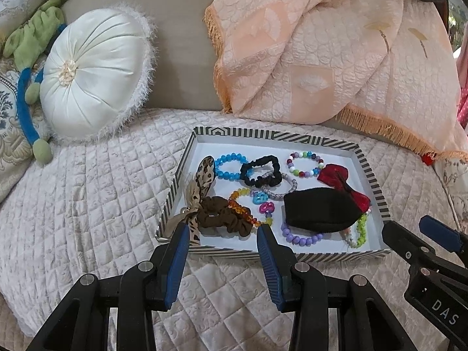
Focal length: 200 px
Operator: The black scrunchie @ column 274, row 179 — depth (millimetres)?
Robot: 304 mm
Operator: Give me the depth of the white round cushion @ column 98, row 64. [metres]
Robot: 0.324 m
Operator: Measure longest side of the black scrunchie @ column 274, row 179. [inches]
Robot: 2.6 in
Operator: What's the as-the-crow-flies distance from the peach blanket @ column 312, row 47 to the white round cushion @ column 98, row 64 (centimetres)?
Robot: 46.3 cm
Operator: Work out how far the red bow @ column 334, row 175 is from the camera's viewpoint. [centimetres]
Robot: 30.0 cm
